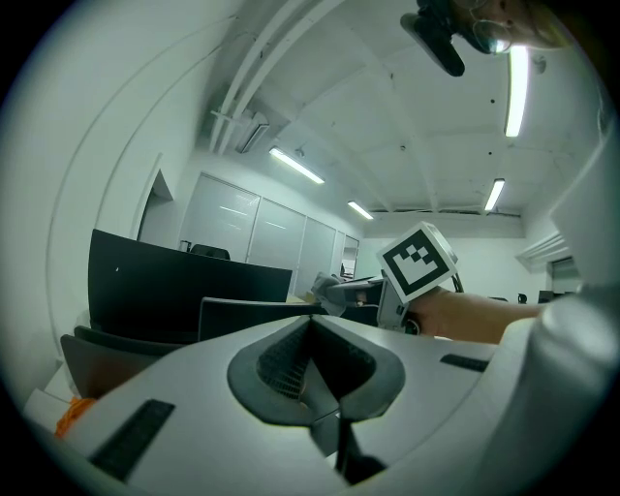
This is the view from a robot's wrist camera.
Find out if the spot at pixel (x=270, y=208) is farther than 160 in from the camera No.
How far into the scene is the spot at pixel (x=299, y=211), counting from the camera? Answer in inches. The camera is 133.2 in from the spot at pixel (x=299, y=211).
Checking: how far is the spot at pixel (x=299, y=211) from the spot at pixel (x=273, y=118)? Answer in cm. Looks like 200.1 cm.
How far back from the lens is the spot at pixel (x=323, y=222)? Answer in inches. Close to 153.5 in.
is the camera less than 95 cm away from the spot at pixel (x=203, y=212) No.
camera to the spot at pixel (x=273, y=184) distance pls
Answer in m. Approximately 2.916 m.
